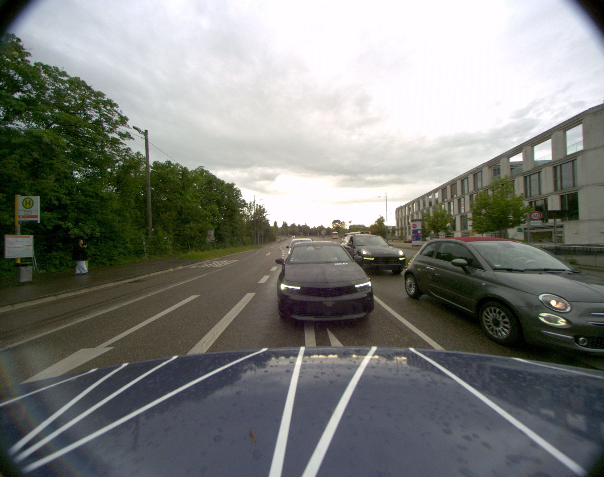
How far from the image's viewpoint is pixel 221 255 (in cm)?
2084

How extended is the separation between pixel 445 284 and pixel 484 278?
653mm

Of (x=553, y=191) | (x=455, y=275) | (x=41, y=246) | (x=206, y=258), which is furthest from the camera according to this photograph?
(x=553, y=191)

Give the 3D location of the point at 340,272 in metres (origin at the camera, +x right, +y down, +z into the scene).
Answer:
(0.76, 0.65, 4.37)

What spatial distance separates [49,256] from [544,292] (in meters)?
18.9

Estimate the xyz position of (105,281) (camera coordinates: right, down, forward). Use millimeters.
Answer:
(-8524, 1765, 9130)

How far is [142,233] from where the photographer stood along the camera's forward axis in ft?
59.0

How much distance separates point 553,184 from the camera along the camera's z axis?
27784 millimetres

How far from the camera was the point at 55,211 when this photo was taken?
36.7 ft

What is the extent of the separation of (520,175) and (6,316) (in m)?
50.3

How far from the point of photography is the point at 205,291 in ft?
24.2

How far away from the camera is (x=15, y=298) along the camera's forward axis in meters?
6.63

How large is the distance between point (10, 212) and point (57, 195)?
5.25ft

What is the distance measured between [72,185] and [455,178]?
6256cm

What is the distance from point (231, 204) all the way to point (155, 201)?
52.4 feet

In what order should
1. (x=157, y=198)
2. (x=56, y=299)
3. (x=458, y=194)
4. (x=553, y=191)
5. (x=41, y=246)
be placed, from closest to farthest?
(x=56, y=299)
(x=41, y=246)
(x=157, y=198)
(x=553, y=191)
(x=458, y=194)

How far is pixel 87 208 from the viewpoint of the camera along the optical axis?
40.4 feet

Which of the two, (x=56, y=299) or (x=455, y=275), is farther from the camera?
(x=56, y=299)

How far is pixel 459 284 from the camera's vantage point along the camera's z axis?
3.63m

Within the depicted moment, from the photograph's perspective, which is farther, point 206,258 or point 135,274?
point 206,258

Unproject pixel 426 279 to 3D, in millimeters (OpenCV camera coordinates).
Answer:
(2670, 839, 4578)

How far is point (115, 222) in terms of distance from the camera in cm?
1403

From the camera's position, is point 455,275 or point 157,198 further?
point 157,198
